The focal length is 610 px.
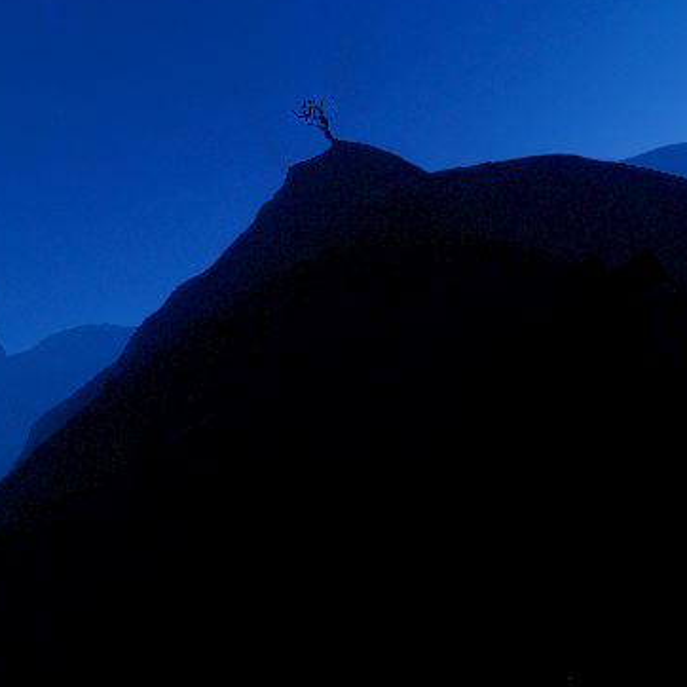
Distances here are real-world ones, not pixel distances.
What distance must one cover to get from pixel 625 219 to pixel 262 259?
18731 mm

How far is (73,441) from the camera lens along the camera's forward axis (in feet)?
60.4

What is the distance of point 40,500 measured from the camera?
18.2 meters

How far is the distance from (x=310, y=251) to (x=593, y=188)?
48.8ft

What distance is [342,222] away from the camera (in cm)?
2434

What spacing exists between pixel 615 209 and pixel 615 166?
11.9 ft

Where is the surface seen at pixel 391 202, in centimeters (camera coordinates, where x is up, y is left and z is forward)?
(587, -199, 2445)

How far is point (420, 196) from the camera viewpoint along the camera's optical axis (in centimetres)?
2494

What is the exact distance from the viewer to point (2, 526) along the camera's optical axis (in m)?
12.5

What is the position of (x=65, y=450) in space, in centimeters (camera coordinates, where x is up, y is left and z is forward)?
(-301, 811, 1836)

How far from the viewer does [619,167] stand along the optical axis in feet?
96.7

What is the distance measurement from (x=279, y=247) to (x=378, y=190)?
252 inches

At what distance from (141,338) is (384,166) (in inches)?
1046

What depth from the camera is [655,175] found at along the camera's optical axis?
94.6 ft

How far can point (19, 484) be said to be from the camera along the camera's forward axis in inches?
916

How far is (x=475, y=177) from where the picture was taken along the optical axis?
91.5ft

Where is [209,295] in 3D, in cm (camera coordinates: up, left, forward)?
(311, 825, 3731)
